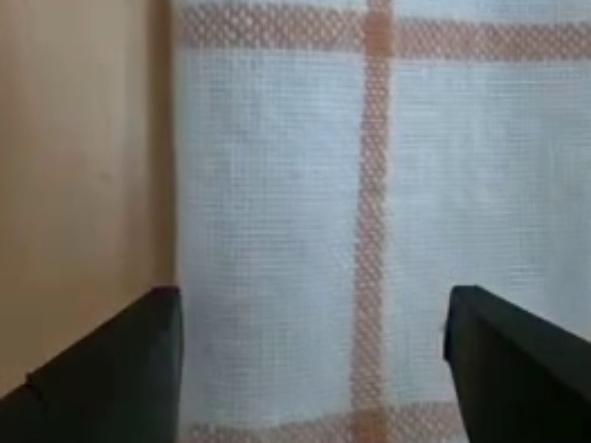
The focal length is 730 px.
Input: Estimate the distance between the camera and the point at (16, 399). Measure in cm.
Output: 6.9cm
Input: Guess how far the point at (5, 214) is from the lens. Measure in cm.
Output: 11.5cm
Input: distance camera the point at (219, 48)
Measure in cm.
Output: 12.0cm
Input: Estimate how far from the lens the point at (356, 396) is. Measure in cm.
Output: 13.8cm
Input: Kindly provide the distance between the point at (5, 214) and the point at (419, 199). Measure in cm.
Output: 7.5cm
